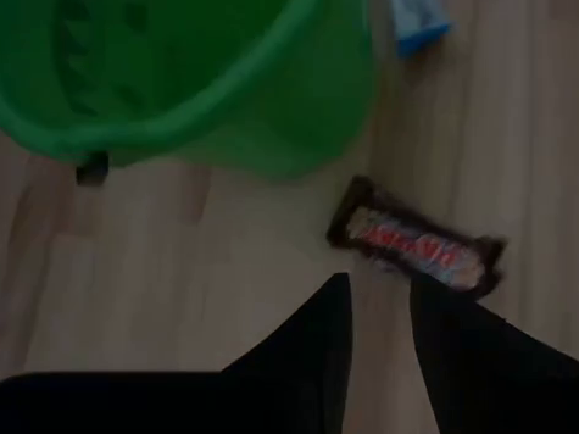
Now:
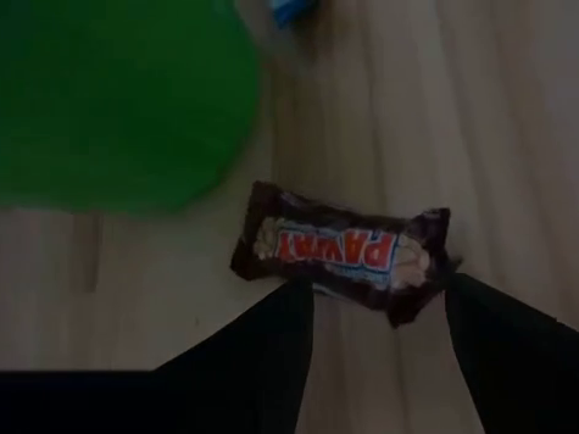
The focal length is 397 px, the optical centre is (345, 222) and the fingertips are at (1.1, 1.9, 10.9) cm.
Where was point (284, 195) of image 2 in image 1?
[377, 193]
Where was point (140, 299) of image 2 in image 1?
[239, 241]
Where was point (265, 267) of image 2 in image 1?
[351, 242]
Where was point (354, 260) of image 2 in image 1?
[427, 257]
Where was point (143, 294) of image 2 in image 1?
[242, 238]
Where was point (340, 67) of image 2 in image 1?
[440, 95]
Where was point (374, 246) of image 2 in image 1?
[446, 252]
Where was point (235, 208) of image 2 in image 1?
[331, 188]
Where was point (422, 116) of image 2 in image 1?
[497, 155]
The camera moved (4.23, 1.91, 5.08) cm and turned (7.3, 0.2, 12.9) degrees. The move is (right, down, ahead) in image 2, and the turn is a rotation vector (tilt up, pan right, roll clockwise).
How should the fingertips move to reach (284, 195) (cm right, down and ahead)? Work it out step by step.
In image 1: (377, 193)
Lens distortion: small
Corrected for the turn = (377, 193) rotated by (-7.3, -0.2, -12.9) degrees = (374, 237)
Parallax in x = 374 - 284 = 90 px
Pixels from centre = 374 - 345 = 29 px
Depth = (focal length · move right - pixels from centre · move ahead) / parallax = (397 · 4.23 - 29 · 5.08) / 90 = (1679.31 - 147.32) / 90 = 1531.99 / 90 = 17.0 cm
Right of the camera = (x - centre x) · depth / focal length = (284 - 345) · 17.0 / 397 = -2.6 cm
Down from the camera = (y - centre y) · depth / focal length = (195 - 222) · 17.0 / 397 = -1.2 cm
From the fingertips = (right, down, depth) - fingertips = (-2.6, -1.2, 17.0) - (1.1, 1.9, 10.9) = (-3.7, -3.1, 6.1) cm
Between the fingers? no
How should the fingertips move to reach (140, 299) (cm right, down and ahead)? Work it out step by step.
In image 1: (239, 241)
Lens distortion: small
Corrected for the turn = (239, 241) rotated by (-7.3, -0.2, -12.9) degrees = (248, 316)
Parallax in x = 248 - 140 = 108 px
Pixels from centre = 248 - 345 = -97 px
Depth = (focal length · move right - pixels from centre · move ahead) / parallax = (397 · 4.23 - (-97) · 5.08) / 108 = (1679.31 - (-492.76)) / 108 = 2172.07 / 108 = 20.1 cm
Right of the camera = (x - centre x) · depth / focal length = (140 - 345) · 20.1 / 397 = -10.4 cm
Down from the camera = (y - centre y) · depth / focal length = (299 - 222) · 20.1 / 397 = 3.9 cm
From the fingertips = (right, down, depth) - fingertips = (-10.4, 3.9, 20.1) - (1.1, 1.9, 10.9) = (-11.5, 2.0, 9.2) cm
Between the fingers? no
